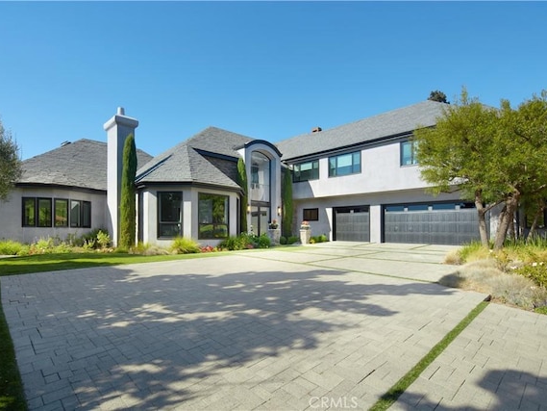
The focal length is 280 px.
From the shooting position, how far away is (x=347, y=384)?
2.78 meters

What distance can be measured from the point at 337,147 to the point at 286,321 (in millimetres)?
17929

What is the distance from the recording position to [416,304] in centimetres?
542

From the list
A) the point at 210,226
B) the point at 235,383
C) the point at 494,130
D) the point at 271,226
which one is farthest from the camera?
the point at 271,226

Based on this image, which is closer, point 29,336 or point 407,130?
point 29,336

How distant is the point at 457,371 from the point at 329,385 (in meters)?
1.49

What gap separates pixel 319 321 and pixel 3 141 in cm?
1545

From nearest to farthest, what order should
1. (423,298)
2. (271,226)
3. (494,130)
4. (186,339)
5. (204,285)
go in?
(186,339)
(423,298)
(204,285)
(494,130)
(271,226)

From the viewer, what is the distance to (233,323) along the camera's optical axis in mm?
4353

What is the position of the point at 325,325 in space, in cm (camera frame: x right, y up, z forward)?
(80, -187, 431)

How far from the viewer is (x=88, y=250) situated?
47.2ft

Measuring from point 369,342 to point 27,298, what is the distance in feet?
21.8

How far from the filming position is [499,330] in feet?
14.0

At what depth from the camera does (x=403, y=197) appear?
18714 mm

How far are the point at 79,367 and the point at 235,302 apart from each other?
2.82 metres

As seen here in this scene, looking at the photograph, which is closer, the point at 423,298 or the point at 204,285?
the point at 423,298

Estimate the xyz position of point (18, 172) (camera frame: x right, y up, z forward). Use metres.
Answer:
(-12.05, 1.54, 12.74)

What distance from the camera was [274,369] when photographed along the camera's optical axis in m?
3.04

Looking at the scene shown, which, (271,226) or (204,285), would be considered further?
(271,226)

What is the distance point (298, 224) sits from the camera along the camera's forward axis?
24560 millimetres

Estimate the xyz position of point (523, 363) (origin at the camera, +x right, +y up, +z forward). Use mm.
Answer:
(2911, -1840, 3290)

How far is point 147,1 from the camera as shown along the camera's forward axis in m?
9.47

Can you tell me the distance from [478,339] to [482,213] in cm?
837
